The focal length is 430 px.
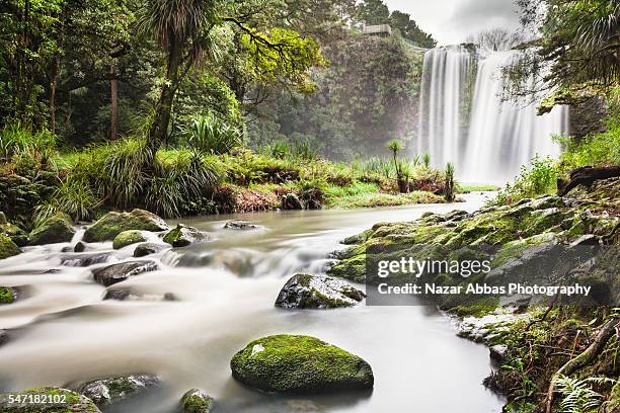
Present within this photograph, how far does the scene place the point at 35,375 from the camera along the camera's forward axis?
271 cm

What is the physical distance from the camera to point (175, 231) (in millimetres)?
6262

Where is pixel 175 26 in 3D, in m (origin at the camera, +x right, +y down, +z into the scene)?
(-2.78, -3.72, 8.87)

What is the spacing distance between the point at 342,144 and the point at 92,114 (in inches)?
1012

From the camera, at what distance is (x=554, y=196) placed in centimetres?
410

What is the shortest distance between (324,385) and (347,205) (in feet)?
37.2

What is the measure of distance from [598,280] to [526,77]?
9170 mm

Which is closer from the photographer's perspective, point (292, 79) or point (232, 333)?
point (232, 333)

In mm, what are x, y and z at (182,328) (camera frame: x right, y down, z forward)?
(-1045, 1003, 3520)

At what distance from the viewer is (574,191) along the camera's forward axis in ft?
14.9

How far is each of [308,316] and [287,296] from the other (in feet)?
1.22

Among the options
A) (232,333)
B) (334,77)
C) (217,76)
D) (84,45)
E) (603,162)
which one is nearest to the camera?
(232,333)

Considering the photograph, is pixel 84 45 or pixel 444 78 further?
pixel 444 78

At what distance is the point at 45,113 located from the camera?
39.8 ft

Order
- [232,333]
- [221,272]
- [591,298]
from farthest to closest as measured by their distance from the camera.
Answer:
[221,272]
[232,333]
[591,298]

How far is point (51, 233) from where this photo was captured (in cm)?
674

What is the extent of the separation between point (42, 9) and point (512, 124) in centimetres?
2718

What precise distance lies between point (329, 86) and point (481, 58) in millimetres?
13455

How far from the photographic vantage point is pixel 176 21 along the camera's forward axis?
28.9 ft

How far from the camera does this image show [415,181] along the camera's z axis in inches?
727

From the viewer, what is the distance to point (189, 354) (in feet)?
9.92

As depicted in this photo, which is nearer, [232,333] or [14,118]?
[232,333]

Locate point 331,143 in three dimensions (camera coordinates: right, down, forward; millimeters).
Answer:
(2074, -6028, 40781)
